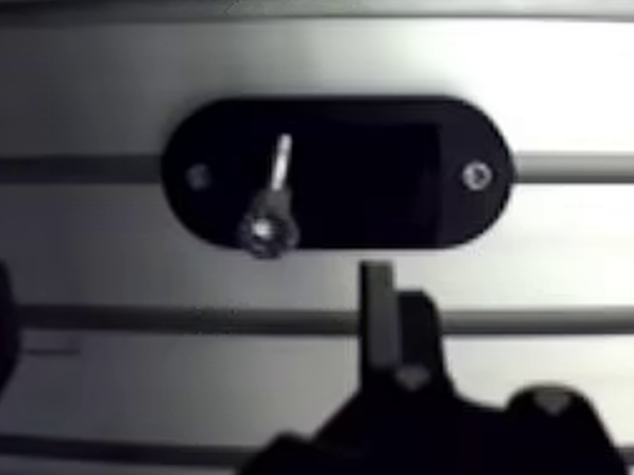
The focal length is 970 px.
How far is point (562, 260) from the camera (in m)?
0.295
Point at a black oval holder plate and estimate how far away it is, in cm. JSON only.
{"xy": [388, 152], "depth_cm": 27.6}
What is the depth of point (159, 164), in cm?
29.9
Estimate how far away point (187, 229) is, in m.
0.298
